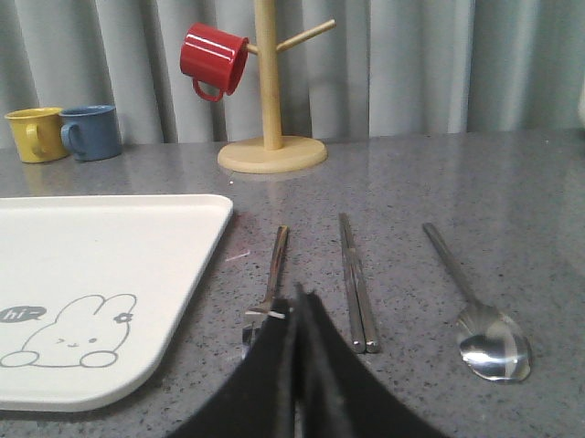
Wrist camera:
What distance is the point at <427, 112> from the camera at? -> 26.9 inches
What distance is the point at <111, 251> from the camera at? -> 14.8 inches
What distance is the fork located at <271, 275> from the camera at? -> 12.7 inches
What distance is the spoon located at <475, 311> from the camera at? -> 10.7 inches
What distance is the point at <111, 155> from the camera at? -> 25.8 inches
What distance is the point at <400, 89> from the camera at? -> 25.9 inches
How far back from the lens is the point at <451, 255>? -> 13.4 inches
